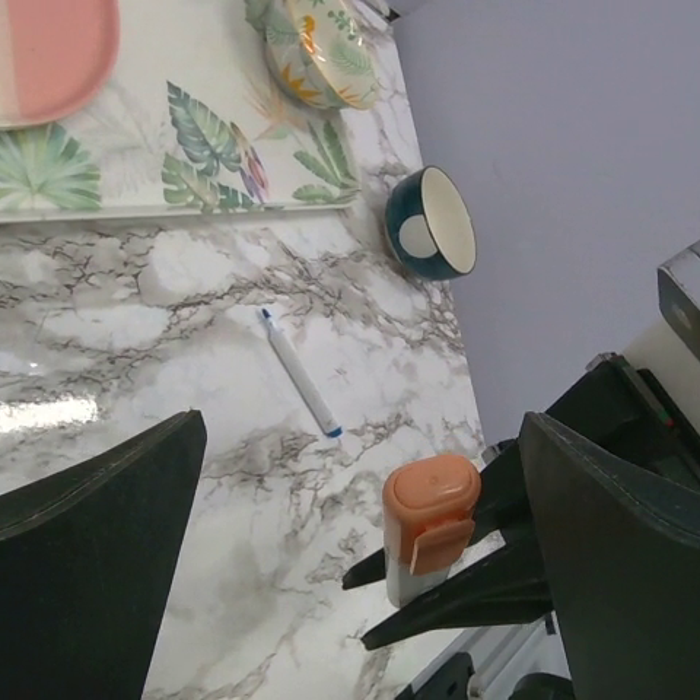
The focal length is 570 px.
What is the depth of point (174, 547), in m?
0.13
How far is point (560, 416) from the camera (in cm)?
19.9
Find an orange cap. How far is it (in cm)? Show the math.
Position in the image: (429, 495)
Edge pixels: (385, 515), (470, 515)
Size in pixels = 470 - 385 = 85 px
Real size: about 2.0 cm
Depth = focal length * real size / size in pixels = 570 * 2.0 / 85 = 13.4 cm
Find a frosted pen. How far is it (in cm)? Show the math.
Position in the image: (280, 343)
Edge pixels: (261, 311), (336, 437)
Size in pixels = sqrt((336 - 261)^2 + (437 - 311)^2) = 147 px
Real size: about 11.0 cm
Depth = focal length * real size / size in pixels = 570 * 11.0 / 147 = 42.7 cm
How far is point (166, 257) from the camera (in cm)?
35.3
